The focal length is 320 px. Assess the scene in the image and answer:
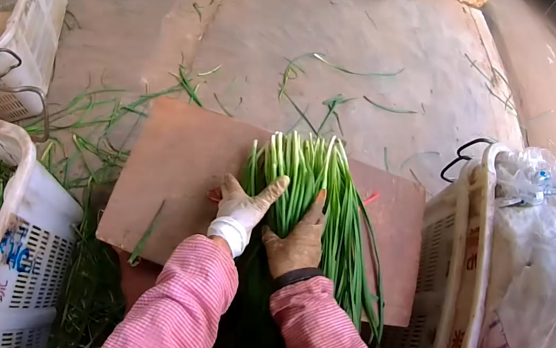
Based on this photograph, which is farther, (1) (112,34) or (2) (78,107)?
(1) (112,34)

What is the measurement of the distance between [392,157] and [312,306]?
0.779 metres

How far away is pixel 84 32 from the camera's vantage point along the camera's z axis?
36.62 inches

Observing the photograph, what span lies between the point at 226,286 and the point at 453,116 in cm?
121.3

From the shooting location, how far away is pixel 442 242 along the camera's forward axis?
25.88 inches

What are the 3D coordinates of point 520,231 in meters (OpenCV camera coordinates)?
(0.427, 0.105, 0.437)

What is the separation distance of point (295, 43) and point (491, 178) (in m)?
0.852

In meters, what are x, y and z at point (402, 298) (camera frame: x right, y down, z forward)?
(0.237, 0.235, 0.543)

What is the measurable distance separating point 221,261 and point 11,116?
2.878 ft

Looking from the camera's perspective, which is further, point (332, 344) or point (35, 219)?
point (35, 219)

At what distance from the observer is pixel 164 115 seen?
566 mm

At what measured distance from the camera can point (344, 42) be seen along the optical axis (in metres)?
1.187

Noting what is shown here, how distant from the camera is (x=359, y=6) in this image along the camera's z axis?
1.335 m

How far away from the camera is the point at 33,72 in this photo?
0.687 meters

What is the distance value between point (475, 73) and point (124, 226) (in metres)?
1.638

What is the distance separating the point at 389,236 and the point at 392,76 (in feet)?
2.674

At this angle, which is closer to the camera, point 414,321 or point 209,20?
point 414,321

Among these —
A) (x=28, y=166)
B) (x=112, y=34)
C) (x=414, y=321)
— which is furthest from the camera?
(x=112, y=34)

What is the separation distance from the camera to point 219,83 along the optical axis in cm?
99.0

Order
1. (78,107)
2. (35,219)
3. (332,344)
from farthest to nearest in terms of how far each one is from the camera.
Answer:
(78,107) → (35,219) → (332,344)

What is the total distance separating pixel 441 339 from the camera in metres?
0.481

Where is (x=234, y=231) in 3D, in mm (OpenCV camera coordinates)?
(-54, 72, 392)

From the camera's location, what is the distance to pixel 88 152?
790mm
